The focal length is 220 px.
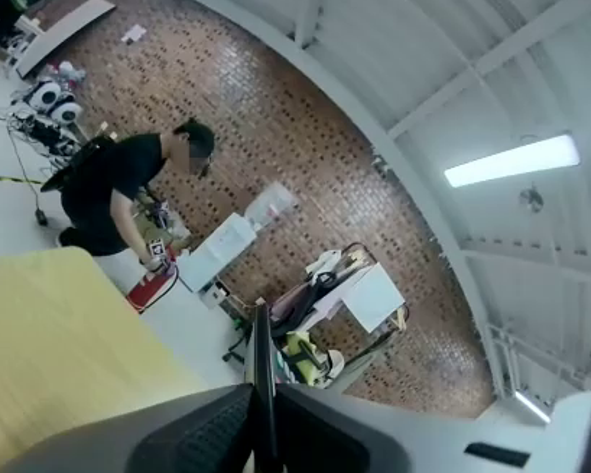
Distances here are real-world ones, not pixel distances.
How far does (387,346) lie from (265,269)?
1.849 metres

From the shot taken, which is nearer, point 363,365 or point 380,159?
point 363,365

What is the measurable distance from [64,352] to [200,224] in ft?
7.445

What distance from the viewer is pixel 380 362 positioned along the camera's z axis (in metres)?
2.512

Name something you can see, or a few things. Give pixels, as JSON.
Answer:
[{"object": "calculator", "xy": [263, 379]}]

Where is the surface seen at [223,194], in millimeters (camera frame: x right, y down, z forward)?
(-752, -462, 2255)

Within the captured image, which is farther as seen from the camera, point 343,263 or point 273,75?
point 273,75

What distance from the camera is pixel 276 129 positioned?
2317mm

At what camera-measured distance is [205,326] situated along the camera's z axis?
1744mm

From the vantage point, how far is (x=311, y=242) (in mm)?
2375

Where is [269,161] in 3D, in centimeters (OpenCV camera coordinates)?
(-26.0, -80.3, 231.0)

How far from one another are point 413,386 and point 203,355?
3038 millimetres

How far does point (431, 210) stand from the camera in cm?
253.4

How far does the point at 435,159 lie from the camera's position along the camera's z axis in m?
2.330

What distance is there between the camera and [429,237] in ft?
8.362

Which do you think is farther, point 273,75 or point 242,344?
point 273,75

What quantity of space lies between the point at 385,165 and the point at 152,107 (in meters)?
2.754

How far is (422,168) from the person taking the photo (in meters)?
2.512
